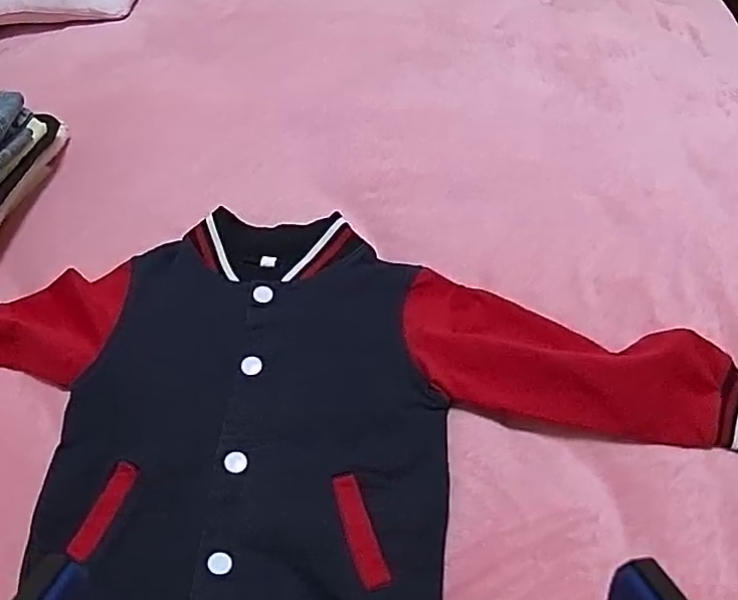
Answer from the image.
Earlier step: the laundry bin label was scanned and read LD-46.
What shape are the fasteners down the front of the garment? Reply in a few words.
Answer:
Round, like small discs
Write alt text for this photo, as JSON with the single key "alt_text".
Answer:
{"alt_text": "A dark varsity-style jacket with red sleeves laid out on a soft pink cover, with a stack of folded fabric at the left edge."}
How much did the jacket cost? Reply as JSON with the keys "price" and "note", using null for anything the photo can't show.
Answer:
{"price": null, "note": "The photo doesn't show what the jacket cost."}
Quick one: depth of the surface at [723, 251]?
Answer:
About 523 mm.
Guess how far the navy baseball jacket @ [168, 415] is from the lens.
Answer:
About 444 mm.
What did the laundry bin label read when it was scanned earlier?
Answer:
The laundry bin label read LD-46.
